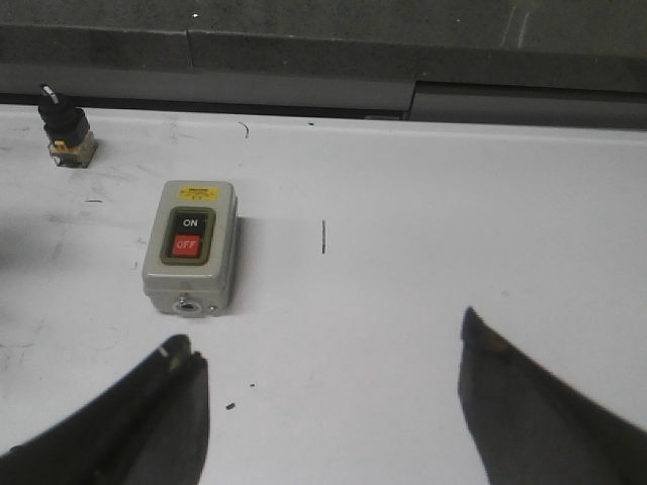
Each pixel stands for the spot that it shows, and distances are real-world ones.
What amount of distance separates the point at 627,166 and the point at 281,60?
366 mm

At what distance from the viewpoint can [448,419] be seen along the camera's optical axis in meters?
0.339

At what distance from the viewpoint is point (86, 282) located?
391 mm

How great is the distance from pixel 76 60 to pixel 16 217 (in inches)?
6.29

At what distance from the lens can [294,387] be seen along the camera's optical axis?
13.65 inches

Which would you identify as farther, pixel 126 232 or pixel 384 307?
pixel 126 232

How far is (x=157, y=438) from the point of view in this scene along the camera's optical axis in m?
0.088

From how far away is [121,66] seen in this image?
480 millimetres

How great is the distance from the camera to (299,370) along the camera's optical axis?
0.355 m

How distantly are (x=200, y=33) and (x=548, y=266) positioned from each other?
369 millimetres

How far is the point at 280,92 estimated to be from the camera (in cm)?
52.0

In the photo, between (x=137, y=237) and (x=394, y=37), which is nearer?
(x=137, y=237)

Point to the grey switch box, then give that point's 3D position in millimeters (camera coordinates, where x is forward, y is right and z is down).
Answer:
(192, 259), at (346, -89, 20)

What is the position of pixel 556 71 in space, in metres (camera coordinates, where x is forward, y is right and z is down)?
(0.481, 0.226, -0.153)

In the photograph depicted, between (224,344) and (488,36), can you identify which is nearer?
(224,344)

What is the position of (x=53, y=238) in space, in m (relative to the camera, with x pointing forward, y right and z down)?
(0.416, -0.222, 0.007)

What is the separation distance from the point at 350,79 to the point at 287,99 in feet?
0.229

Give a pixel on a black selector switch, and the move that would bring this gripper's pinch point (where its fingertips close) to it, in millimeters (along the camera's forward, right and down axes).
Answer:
(64, 124), offset (318, -225, -124)

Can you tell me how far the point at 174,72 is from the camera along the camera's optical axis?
0.493 m
